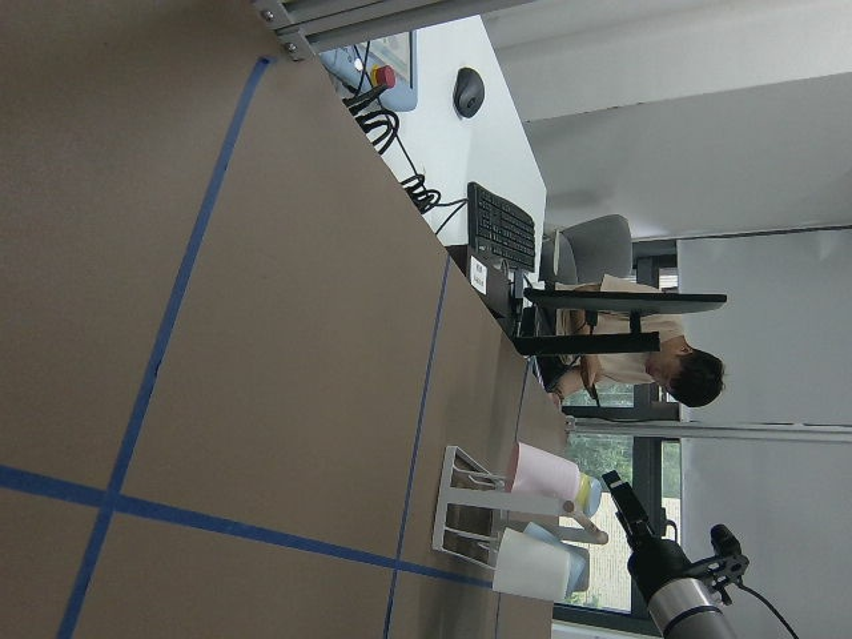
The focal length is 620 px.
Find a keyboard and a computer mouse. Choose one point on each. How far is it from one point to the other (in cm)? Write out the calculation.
Keyboard: pixel (501, 232), depth: about 132.6 cm
Computer mouse: pixel (469, 93), depth: about 115.4 cm
Gap across the image: about 24.6 cm
Depth gap = 132.6 - 115.4 = 17.2 cm
Total distance = sqrt(gap across the image^2 + depth gap^2) = sqrt(24.6^2 + 17.2^2) = 30.0 cm
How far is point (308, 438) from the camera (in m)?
0.537
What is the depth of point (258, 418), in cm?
48.0
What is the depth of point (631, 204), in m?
2.756
